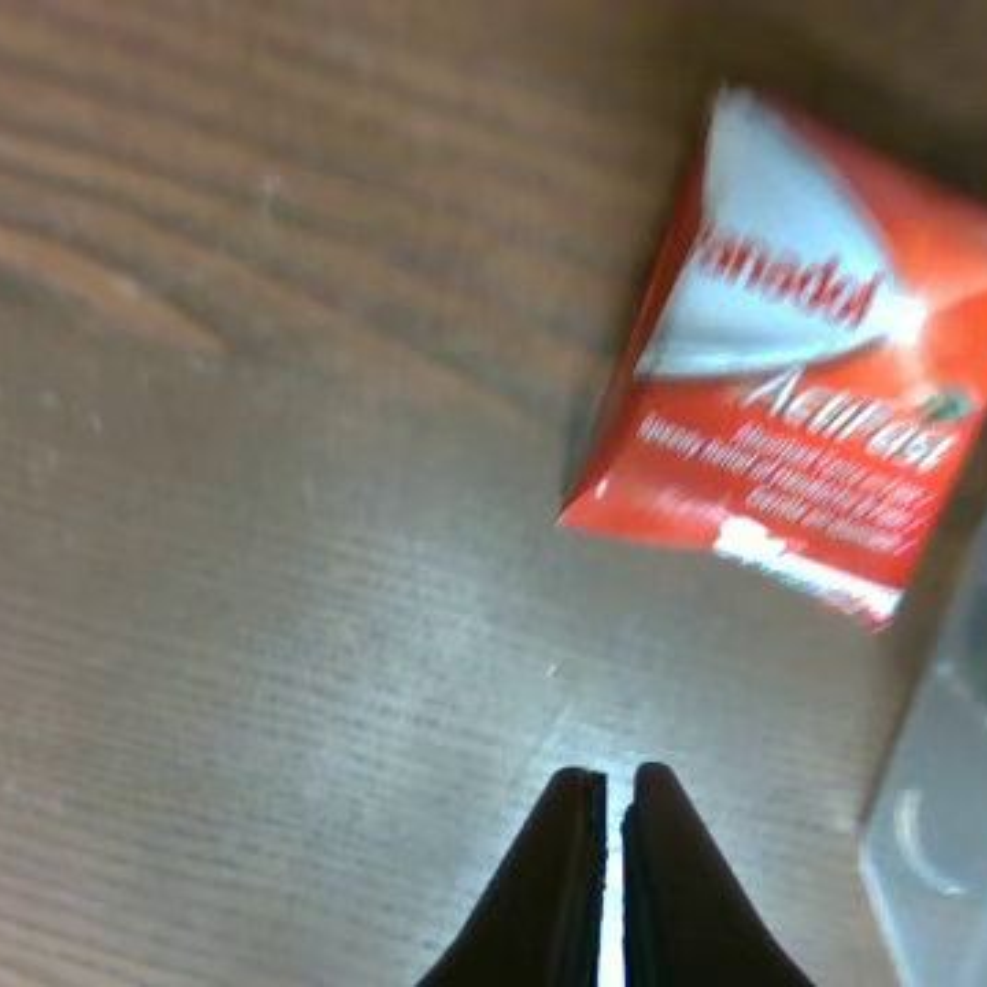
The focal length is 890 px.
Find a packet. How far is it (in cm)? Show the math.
Location: (845, 286)
Edge pixels: (745, 561), (893, 165)
Size in pixels = √((893 − 745)² + (561 − 165)²) = 423 px
Real size ≈ 7.6 cm
Depth = focal length × real size / size in pixels = 890 × 7.6 / 423 = 16.0 cm
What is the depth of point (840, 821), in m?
0.218
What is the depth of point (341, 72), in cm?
18.8
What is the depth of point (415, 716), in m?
0.216
